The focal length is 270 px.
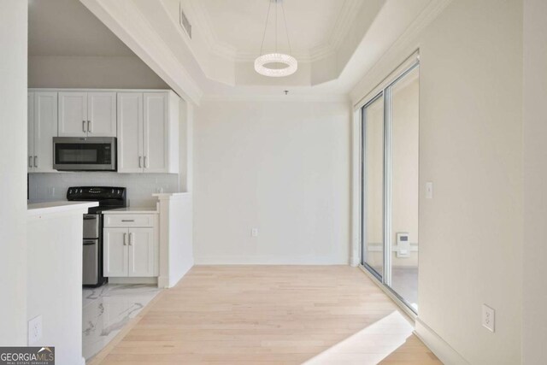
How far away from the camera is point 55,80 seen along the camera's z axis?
3797 mm

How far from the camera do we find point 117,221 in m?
3.31

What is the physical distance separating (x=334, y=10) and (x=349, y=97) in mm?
1520

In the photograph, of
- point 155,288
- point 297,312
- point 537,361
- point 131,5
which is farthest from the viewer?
point 155,288

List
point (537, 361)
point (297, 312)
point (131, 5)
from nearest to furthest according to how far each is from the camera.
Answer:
point (537, 361), point (131, 5), point (297, 312)

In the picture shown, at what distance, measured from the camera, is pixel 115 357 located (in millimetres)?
1979

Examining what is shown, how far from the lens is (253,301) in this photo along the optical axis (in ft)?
9.59

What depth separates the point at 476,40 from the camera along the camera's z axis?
1.67 m

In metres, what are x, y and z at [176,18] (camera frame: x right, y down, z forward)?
(-0.85, -1.45, 2.40)

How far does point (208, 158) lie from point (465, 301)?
11.7ft

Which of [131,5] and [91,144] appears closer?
[131,5]

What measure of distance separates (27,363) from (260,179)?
321cm

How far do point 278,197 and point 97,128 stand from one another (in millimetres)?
2634

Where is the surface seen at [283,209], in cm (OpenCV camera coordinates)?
(15, 43, 427)

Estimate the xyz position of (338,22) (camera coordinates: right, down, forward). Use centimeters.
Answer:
(74, -180, 307)

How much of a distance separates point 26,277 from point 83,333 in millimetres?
1402

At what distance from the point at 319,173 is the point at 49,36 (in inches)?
154

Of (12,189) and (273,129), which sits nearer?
(12,189)

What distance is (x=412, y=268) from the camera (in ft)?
11.4

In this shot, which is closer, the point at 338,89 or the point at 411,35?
the point at 411,35

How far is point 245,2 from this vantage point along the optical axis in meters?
2.77

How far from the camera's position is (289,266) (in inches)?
164

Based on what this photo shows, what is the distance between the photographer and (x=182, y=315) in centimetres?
261
